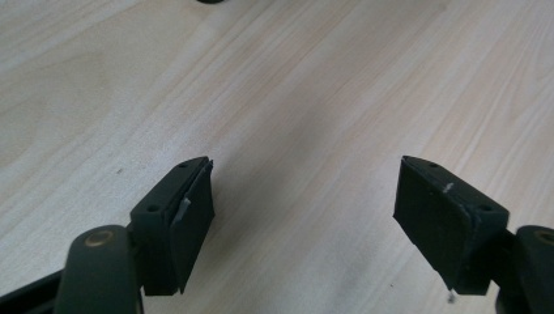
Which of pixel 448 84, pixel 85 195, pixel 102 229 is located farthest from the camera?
pixel 448 84

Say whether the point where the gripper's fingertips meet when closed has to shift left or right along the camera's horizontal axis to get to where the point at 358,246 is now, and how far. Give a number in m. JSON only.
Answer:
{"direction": "right", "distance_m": 0.031}

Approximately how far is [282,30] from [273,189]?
0.083m

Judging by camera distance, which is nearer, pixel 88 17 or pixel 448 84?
pixel 88 17

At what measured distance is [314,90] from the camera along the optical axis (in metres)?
0.148

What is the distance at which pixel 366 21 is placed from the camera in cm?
16.4

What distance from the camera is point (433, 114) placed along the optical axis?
165 mm

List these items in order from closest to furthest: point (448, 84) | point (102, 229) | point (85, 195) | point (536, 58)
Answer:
1. point (102, 229)
2. point (85, 195)
3. point (448, 84)
4. point (536, 58)

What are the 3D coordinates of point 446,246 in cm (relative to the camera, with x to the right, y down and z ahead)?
(4.5, 2.4, 7.3)

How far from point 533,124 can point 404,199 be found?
0.159 meters

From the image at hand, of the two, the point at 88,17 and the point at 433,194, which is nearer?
the point at 433,194

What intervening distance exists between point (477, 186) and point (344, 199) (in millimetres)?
86

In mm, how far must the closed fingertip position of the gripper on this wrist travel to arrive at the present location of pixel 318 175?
32

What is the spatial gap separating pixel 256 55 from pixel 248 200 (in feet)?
0.238

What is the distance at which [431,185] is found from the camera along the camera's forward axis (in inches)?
3.09

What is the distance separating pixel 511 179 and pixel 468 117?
0.047 metres

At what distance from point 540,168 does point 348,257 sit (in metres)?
0.145

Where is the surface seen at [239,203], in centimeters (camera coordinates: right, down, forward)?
(-1.7, 2.2, 13.0)

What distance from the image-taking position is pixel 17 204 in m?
0.109

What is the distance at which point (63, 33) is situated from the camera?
12.2 centimetres

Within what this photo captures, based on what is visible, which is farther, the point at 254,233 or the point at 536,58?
the point at 536,58

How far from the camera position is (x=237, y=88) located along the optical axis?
13.8cm

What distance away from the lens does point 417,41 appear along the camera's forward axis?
0.171m

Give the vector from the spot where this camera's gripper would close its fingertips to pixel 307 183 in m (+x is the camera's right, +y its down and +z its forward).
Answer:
(0.005, 0.007, 0.028)

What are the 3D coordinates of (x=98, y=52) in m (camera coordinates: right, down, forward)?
(-0.079, -0.046, 0.125)

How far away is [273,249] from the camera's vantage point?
0.429 feet

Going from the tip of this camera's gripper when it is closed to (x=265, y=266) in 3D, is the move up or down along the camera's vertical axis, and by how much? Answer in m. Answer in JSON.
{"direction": "down", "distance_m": 0.043}
